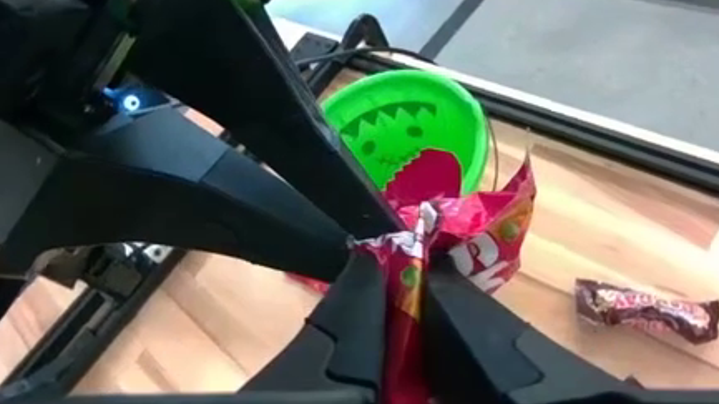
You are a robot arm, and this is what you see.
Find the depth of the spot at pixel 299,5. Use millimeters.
It's about 2305mm away.
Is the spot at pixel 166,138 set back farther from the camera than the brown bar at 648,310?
no
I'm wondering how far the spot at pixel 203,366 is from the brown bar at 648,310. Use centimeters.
approx 40.4cm
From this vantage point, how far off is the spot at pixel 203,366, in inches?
Its depth is about 21.3in.
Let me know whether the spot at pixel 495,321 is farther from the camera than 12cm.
no
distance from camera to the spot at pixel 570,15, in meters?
It's roughly 1.708m from the lens.
